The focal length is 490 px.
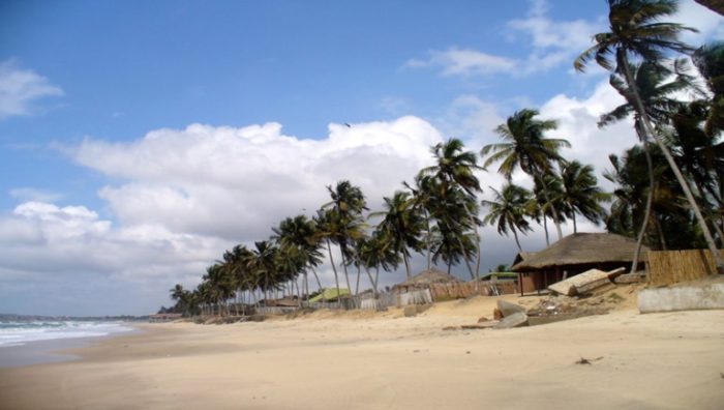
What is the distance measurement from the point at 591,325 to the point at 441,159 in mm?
26123

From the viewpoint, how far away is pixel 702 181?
77.2 feet

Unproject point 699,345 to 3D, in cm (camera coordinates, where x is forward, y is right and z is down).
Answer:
(742, 514, 213)

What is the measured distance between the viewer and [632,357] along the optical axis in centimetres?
696

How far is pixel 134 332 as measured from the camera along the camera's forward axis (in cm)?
4272

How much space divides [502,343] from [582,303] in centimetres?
694

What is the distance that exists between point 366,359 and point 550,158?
25223mm

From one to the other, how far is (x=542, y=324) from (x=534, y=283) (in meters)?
18.6

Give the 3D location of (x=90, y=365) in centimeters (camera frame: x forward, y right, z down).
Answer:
(1304, -727, 430)

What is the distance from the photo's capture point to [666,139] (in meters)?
22.5

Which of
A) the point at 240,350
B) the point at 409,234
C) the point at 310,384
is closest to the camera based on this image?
the point at 310,384

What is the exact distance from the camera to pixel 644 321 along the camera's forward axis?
37.2 ft

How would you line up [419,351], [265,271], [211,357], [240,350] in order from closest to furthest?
1. [419,351]
2. [211,357]
3. [240,350]
4. [265,271]

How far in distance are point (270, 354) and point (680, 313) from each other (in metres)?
10.2

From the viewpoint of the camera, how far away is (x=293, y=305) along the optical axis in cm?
7525

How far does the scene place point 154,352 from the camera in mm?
17219

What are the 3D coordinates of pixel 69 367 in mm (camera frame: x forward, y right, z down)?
(13102, -7857, 4353)

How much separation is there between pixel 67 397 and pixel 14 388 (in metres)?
2.35

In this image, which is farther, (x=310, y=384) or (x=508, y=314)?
(x=508, y=314)

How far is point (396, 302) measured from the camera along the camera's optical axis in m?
35.2

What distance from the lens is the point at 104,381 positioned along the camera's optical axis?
373 inches

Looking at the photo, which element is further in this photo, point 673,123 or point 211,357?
point 673,123

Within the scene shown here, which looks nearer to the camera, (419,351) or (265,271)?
(419,351)
